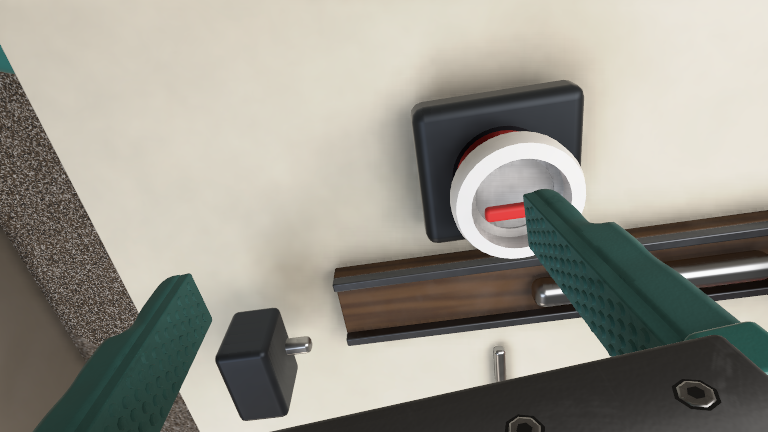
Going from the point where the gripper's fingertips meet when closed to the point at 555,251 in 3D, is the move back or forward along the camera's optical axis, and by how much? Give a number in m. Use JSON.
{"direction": "back", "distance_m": 0.028}

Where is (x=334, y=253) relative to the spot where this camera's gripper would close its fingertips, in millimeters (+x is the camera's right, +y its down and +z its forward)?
(-42, 23, 302)

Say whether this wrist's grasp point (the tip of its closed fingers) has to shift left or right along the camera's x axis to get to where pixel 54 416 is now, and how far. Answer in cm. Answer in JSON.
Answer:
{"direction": "left", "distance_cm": 6.3}

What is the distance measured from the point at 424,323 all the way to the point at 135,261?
29.9 centimetres

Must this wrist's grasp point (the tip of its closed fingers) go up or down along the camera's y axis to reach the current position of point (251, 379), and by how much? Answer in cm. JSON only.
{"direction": "down", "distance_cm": 12.2}

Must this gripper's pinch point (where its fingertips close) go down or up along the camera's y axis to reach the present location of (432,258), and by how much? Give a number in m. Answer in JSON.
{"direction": "down", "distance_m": 0.028}

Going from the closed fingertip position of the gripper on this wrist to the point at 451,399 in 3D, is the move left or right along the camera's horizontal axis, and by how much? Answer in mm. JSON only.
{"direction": "right", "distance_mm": 17}

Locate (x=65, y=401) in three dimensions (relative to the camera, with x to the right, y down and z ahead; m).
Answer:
(-0.071, 0.042, 0.102)

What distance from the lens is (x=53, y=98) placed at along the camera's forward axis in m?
0.381

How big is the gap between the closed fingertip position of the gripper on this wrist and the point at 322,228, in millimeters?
294

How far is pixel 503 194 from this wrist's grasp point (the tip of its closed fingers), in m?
0.201

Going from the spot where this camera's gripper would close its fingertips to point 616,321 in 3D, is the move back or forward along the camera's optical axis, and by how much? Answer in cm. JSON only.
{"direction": "back", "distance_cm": 5.8}

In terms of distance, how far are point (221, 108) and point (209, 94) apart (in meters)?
0.014

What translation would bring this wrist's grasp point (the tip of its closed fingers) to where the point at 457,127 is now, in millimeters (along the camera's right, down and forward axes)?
(63, -81, 190)

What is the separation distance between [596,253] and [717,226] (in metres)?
0.410

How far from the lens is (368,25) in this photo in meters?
0.357

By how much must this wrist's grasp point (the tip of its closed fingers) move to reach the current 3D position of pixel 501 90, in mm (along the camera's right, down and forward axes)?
(98, -111, 199)

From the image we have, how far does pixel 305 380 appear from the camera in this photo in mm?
536

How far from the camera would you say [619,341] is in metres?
0.095

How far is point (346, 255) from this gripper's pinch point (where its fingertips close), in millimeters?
306
